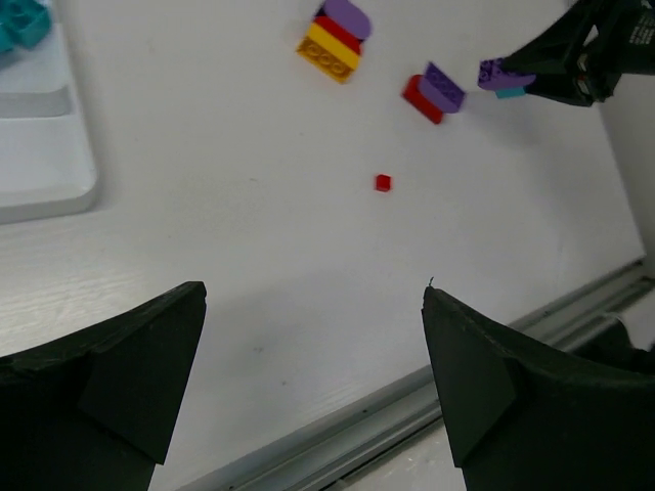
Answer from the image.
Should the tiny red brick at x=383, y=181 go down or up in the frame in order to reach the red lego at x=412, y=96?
Up

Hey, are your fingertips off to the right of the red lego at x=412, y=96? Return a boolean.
False

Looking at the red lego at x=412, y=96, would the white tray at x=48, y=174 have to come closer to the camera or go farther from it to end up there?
Farther

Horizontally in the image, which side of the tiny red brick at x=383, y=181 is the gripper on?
Left

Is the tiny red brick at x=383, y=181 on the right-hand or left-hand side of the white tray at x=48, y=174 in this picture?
Right

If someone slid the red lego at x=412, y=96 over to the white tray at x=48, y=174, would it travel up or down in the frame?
Down

